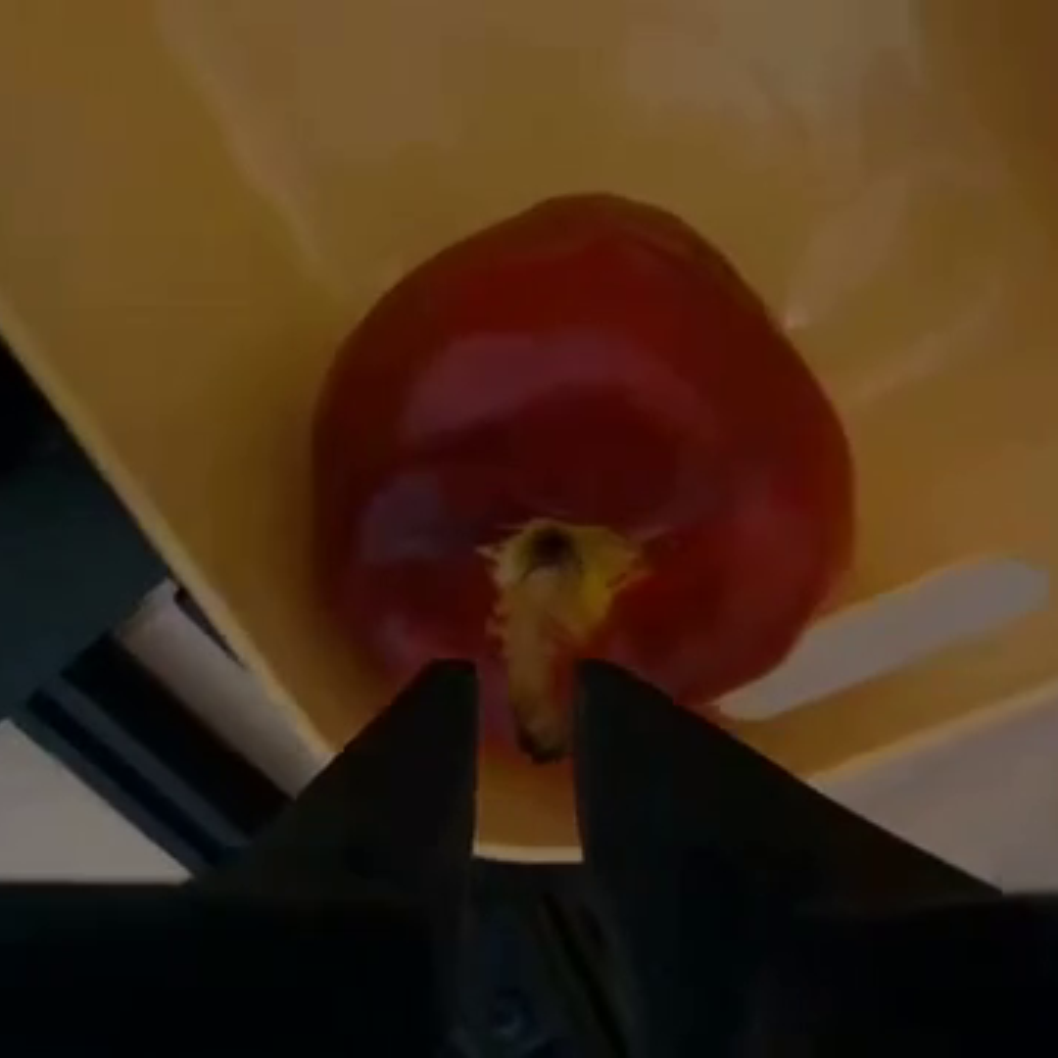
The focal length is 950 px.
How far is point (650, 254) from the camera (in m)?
0.113
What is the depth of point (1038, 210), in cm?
16.4
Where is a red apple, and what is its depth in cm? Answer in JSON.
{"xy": [580, 442], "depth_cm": 11.1}
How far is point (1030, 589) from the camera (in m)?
0.127
